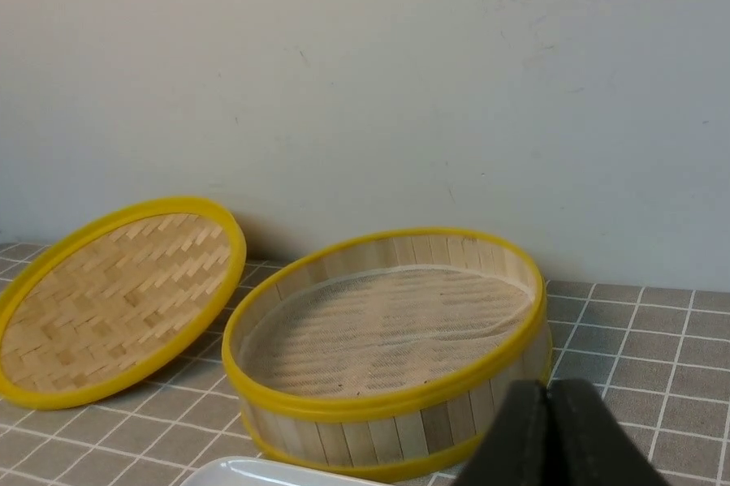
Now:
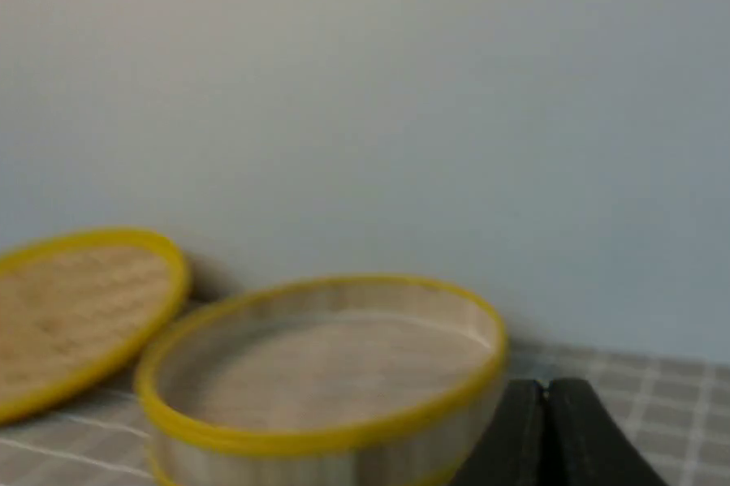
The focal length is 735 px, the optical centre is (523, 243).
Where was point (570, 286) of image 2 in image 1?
[609, 230]
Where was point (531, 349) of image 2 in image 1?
[571, 289]
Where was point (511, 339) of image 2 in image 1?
[549, 284]
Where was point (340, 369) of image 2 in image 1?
[399, 326]
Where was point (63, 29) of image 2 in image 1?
[100, 11]
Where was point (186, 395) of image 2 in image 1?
[266, 361]
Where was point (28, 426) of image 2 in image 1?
[127, 393]
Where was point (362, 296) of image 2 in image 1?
[412, 251]
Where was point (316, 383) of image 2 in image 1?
[379, 341]
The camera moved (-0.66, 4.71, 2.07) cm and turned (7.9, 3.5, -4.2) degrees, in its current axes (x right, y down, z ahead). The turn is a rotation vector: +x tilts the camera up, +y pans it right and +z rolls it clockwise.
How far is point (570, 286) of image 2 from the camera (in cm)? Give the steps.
Match in image 1: (609, 230)
Lens distortion: small
With the camera's turn undone = (609, 230) rotated by (-7.9, -3.5, 4.2) degrees = (561, 336)
Disparity in y = 336 - 286 = 50 px
Pixels from centre = 336 - 243 = 93 px
Depth = (focal length * move down - pixels from centre * move ahead) / disparity = (735 * 4.71 - 93 * 2.07) / 50 = (3461.85 - 192.51) / 50 = 3269.34 / 50 = 65.4 cm
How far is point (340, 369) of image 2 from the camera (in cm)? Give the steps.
Match in image 1: (399, 326)
Lens distortion: small
With the camera's turn undone = (399, 326) rotated by (-7.9, -3.5, 4.2) degrees = (339, 421)
Disparity in y = 421 - 369 = 52 px
Pixels from centre = 421 - 243 = 178 px
Depth = (focal length * move down - pixels from centre * move ahead) / disparity = (735 * 4.71 - 178 * 2.07) / 52 = (3461.85 - 368.46) / 52 = 3093.39 / 52 = 59.5 cm
